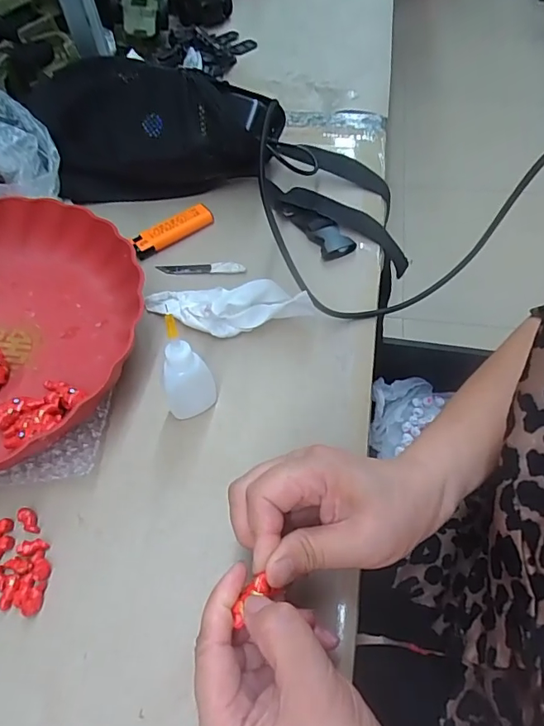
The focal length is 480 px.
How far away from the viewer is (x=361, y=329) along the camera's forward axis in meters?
0.388

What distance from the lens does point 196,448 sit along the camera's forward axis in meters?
0.326

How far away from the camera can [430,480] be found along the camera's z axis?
0.264 meters

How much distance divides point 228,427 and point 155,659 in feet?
0.464

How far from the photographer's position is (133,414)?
1.128 feet

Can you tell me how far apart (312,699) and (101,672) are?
0.132 m

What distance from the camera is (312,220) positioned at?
446 millimetres

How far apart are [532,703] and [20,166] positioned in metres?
0.515

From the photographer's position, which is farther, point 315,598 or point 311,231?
point 311,231

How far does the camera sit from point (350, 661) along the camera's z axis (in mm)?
256

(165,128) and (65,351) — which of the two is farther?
(165,128)

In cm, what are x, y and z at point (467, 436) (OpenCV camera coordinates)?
(11.7, 4.4, 28.8)

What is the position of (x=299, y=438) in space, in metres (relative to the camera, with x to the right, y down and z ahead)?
(0.019, 0.052, 0.330)

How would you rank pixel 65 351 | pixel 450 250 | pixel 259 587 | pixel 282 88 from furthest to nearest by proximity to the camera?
1. pixel 450 250
2. pixel 282 88
3. pixel 65 351
4. pixel 259 587

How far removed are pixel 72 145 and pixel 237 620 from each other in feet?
1.422

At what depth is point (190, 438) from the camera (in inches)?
13.02

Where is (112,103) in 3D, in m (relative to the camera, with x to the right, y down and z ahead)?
(-0.148, -0.240, 0.446)

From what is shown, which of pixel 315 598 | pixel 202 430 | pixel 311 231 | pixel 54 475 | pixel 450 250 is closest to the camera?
pixel 315 598

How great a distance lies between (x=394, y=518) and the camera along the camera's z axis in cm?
24.4

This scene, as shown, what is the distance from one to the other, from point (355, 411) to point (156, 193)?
311 millimetres

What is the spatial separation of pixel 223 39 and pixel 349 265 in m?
0.535

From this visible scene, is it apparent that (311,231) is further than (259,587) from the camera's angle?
Yes

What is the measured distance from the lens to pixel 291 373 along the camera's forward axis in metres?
0.364
